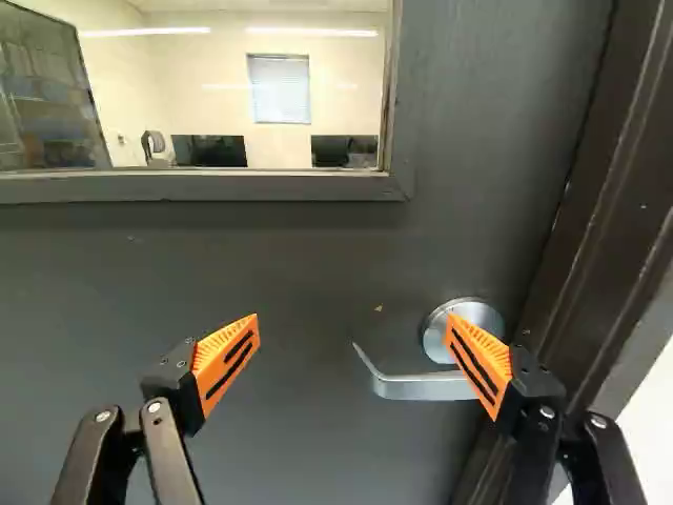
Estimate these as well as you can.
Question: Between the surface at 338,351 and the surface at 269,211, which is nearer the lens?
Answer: The surface at 269,211

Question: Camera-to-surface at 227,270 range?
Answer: 242 millimetres

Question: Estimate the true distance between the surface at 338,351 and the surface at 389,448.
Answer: 205 millimetres

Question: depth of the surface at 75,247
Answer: 226 millimetres

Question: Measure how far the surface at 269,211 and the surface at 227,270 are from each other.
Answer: 73 millimetres

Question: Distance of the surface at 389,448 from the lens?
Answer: 369 millimetres

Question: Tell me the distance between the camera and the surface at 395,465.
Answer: 388 millimetres

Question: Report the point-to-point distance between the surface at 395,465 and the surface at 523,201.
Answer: 415 millimetres

